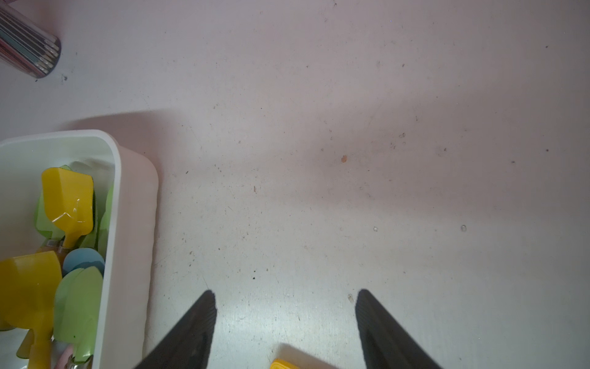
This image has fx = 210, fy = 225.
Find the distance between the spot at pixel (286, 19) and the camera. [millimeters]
274
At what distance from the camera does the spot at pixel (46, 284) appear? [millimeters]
252
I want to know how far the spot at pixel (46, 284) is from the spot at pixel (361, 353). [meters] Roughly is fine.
0.37
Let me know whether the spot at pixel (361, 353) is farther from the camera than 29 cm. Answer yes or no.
no
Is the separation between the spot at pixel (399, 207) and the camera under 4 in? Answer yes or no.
no
